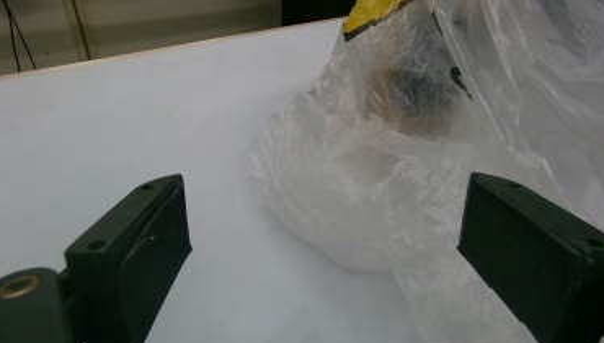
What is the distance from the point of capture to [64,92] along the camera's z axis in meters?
0.34

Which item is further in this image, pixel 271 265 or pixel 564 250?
pixel 271 265

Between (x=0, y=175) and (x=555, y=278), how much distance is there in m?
0.31

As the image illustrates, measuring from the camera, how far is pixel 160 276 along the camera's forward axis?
81mm

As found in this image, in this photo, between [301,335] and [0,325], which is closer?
[0,325]

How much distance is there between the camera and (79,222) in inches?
8.40

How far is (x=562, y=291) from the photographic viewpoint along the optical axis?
64 mm

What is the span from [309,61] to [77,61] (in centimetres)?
131.9

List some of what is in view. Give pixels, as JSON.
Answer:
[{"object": "bag", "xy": [435, 138]}]

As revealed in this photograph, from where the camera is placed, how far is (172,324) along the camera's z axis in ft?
0.56

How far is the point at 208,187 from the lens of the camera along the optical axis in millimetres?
250

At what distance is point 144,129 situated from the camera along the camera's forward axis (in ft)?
0.99

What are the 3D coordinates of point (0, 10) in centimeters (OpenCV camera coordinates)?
(-99.3, -53.0, 112.5)

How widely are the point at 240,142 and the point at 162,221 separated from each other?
21.9 centimetres

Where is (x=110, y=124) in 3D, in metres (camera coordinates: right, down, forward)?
(-0.167, -0.041, 0.302)

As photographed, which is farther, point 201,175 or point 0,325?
point 201,175

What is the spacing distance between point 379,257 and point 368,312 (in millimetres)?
30

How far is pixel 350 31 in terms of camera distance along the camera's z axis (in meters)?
0.24
